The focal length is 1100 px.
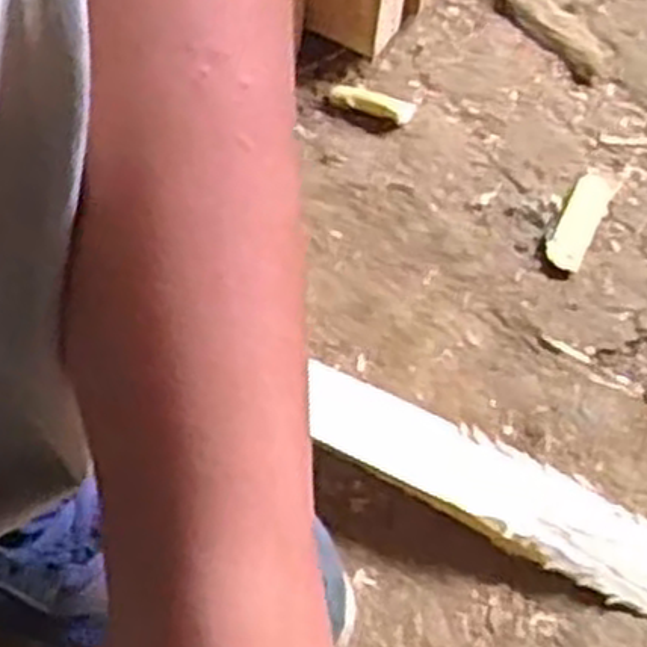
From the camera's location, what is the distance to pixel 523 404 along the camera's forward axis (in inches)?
21.63

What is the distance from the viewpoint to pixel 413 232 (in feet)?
1.931

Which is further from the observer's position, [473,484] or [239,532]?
[473,484]

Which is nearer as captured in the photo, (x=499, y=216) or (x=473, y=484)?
(x=473, y=484)

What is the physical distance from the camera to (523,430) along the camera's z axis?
54.5 cm

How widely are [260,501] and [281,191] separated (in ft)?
0.191

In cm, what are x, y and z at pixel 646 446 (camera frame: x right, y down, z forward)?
(15.9, 6.1, 54.1)

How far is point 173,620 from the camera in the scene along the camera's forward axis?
21.0cm

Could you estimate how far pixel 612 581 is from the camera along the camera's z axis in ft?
1.649

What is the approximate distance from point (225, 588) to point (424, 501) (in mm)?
311

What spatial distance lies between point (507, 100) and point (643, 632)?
296mm

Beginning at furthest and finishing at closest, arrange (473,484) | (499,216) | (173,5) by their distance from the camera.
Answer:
(499,216) > (473,484) > (173,5)

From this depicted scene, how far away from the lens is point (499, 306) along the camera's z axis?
1.885 feet

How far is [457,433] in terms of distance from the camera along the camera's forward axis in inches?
20.08

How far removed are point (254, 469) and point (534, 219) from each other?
415 millimetres

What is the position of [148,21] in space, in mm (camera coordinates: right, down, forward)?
(-31, -53, 195)

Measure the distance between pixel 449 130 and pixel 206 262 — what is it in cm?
42.9

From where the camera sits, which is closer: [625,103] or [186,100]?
[186,100]

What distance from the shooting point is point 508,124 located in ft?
2.017

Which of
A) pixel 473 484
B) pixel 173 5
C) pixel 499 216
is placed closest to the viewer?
pixel 173 5

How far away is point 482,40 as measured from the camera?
0.639m

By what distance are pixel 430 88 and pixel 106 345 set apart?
1.450 feet

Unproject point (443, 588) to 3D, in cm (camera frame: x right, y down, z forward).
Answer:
(5.7, 12.5, 51.5)
